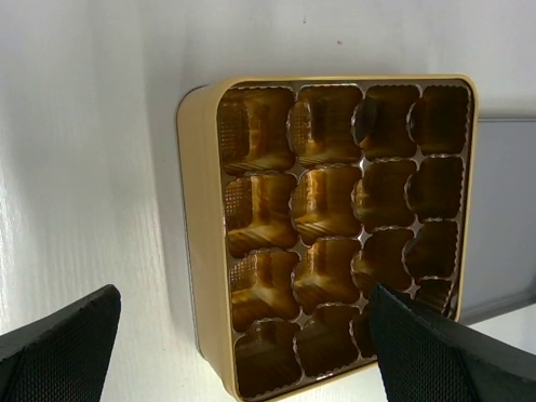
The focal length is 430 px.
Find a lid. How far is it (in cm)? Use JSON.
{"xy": [520, 225], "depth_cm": 41.1}
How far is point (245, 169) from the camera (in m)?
0.230
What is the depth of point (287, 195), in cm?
23.7
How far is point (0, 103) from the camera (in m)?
0.206
